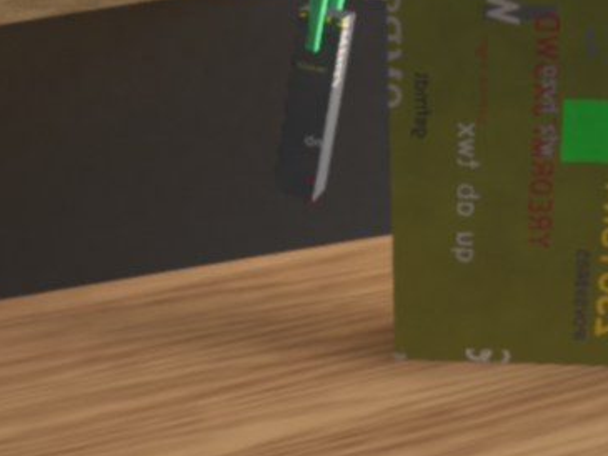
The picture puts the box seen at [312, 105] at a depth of 94cm.
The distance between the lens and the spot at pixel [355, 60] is 270cm.
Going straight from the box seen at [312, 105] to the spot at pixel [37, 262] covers 66cm.
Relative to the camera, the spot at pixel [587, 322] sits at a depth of 46cm.
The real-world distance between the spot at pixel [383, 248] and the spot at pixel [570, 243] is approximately 19cm.
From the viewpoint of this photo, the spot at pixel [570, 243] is 45cm away.
